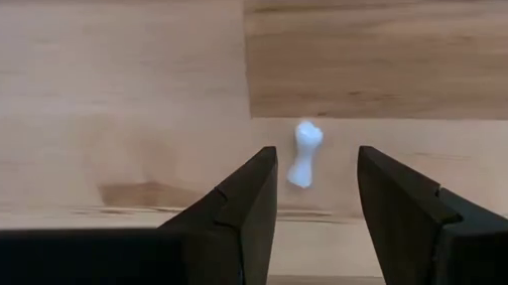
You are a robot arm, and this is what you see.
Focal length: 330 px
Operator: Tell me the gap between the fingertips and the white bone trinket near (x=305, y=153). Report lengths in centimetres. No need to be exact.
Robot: 1
